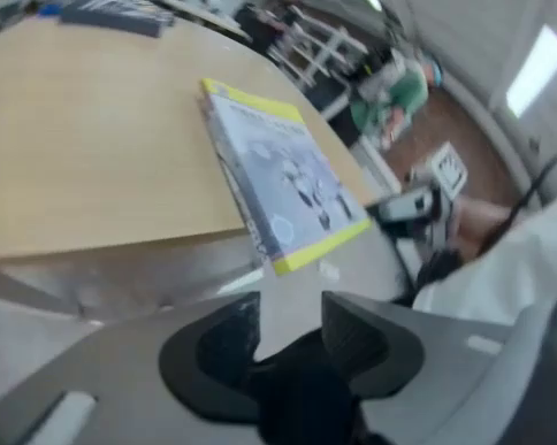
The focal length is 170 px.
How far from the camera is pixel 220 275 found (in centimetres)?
89.0

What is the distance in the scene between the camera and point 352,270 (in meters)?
1.596

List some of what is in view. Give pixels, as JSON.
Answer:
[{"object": "blue book", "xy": [113, 10]}]

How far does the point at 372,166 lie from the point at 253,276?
1138 millimetres

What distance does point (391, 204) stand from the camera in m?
0.234

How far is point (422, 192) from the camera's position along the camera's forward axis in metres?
0.218

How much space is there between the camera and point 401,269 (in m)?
2.586

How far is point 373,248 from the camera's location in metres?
2.141

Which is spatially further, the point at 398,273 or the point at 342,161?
the point at 398,273

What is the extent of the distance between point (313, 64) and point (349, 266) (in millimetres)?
3945

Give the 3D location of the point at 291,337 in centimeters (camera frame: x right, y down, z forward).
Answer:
(7.2, 67.8, 92.5)

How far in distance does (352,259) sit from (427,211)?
1603 millimetres

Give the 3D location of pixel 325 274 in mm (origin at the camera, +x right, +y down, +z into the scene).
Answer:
(366, 415, 1325)

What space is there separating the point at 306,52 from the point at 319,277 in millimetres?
4638

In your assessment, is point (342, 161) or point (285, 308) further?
point (285, 308)

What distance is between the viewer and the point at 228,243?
3.177 feet

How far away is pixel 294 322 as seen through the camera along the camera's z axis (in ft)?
3.212

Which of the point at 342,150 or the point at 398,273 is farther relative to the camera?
the point at 398,273
